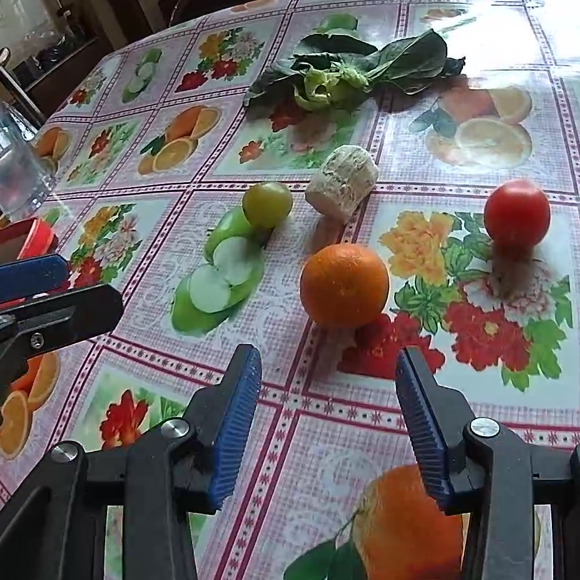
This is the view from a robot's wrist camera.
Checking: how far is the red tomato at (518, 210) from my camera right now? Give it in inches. Roughly 5.8 inches.
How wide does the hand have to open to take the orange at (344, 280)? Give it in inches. Roughly 1.4 inches.
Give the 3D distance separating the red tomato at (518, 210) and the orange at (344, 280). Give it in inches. Roughly 3.1 inches.
